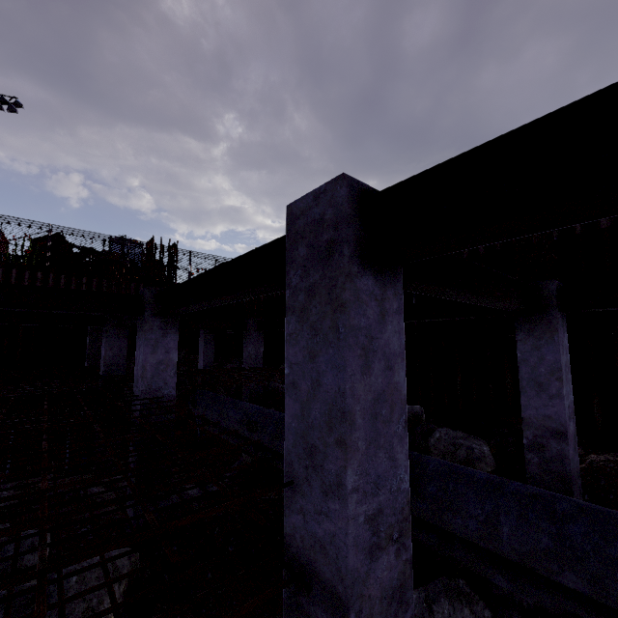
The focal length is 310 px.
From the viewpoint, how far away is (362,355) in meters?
1.89

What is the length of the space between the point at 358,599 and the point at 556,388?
497 cm

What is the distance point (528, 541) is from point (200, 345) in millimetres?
16051

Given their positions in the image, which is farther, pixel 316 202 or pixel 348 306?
pixel 316 202

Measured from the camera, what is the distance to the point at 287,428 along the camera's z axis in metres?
2.17

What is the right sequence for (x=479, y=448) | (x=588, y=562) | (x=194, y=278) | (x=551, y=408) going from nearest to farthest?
(x=588, y=562), (x=194, y=278), (x=551, y=408), (x=479, y=448)

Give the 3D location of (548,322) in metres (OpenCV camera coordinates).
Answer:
(3.98, 0.22, 5.12)

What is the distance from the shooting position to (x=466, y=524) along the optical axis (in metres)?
3.07

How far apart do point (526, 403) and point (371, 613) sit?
488 centimetres

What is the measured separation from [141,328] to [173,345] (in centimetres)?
65

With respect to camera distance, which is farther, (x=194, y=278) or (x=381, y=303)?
(x=194, y=278)

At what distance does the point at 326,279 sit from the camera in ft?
6.45

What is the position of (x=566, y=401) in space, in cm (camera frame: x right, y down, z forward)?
(413, 148, 495)

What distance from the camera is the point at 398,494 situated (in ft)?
6.54

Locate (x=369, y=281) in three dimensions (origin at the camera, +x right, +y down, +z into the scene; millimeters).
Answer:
(389, -177, 1991)

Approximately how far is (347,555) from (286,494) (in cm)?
58

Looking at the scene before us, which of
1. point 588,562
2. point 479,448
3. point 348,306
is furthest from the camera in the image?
point 479,448

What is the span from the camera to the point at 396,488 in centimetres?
199

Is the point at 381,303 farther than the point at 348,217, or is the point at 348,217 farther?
the point at 381,303

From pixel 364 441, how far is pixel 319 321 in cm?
77

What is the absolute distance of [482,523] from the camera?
296 cm

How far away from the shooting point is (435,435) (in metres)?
7.27

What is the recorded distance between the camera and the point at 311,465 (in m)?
1.95
